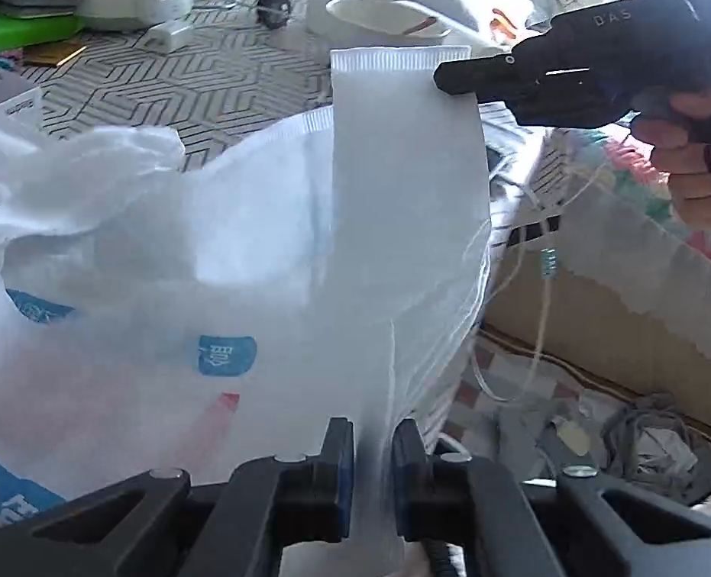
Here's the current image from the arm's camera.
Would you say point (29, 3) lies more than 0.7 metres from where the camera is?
No
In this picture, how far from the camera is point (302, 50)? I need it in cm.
About 64.4 centimetres
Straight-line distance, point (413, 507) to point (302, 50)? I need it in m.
About 0.642 metres
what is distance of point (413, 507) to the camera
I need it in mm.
About 96 millimetres
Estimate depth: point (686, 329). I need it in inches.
About 47.1 inches
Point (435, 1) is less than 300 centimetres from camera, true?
Yes
